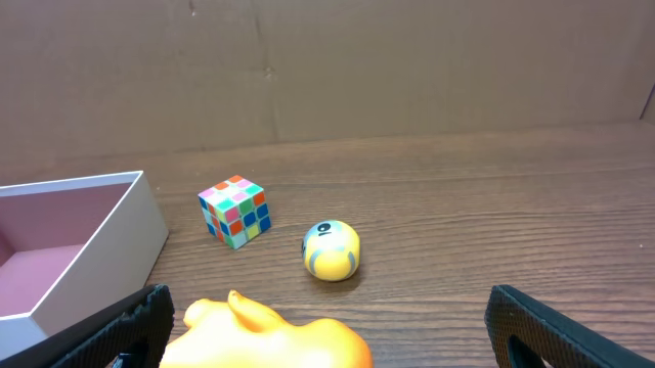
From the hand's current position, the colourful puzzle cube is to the left.
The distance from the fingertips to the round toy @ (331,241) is 0.21 metres.
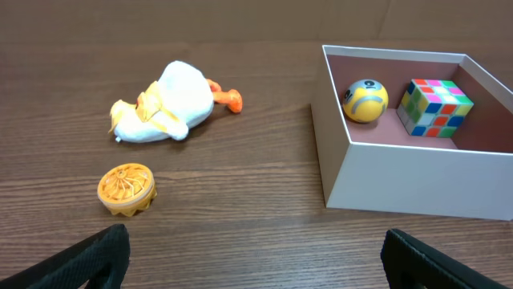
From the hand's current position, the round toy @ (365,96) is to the right.
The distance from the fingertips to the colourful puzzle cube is 0.33 metres.
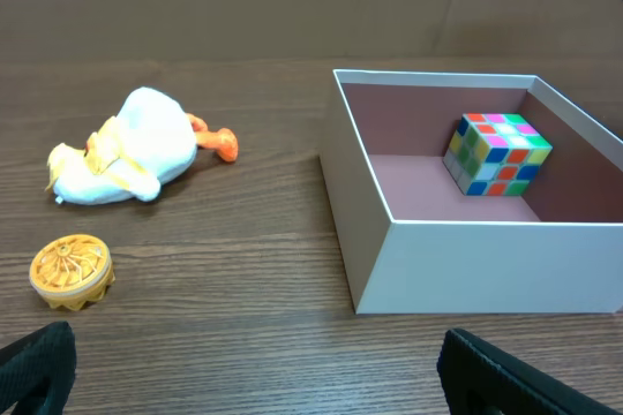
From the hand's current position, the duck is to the left.
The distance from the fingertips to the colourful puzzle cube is 0.31 metres.
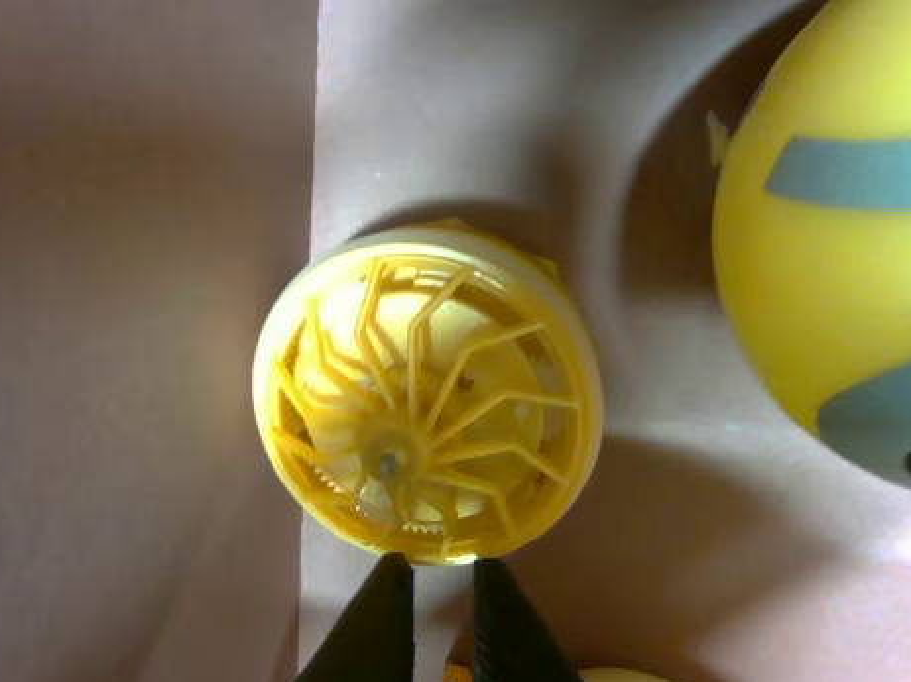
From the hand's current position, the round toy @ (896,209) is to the right.
